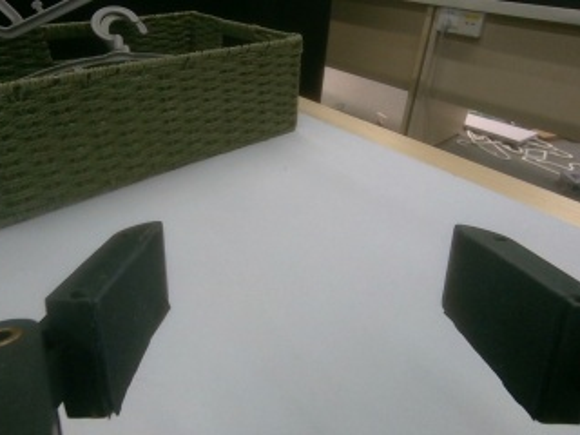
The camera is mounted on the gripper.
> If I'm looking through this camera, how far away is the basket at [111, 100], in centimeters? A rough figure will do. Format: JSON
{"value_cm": 36}
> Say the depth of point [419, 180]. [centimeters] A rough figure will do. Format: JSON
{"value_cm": 45}
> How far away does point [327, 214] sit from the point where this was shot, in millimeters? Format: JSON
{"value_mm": 381}
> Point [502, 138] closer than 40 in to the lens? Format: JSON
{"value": false}
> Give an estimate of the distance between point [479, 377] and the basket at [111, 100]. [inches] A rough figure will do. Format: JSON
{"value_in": 14}
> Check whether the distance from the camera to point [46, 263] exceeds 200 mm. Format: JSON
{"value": true}
